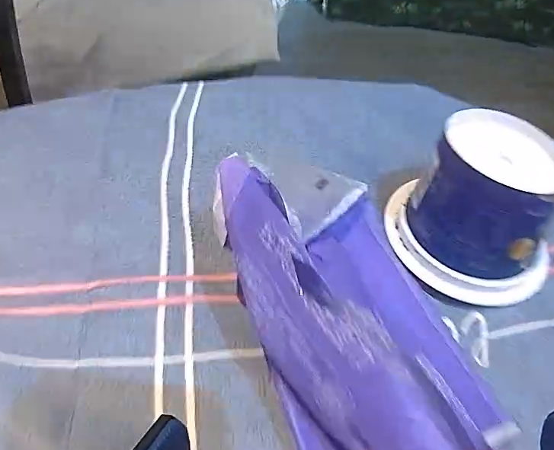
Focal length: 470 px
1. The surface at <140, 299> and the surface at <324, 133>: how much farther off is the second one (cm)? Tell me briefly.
Estimated 10cm.
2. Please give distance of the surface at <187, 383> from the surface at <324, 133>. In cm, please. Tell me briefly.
Best guess: 19cm.
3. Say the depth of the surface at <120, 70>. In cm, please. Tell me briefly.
Maybe 102cm.
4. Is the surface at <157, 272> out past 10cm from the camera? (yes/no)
yes
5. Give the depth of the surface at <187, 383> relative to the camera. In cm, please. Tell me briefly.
I'd say 18cm.
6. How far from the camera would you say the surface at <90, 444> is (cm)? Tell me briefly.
16cm or so.
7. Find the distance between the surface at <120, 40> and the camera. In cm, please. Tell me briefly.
About 99cm.
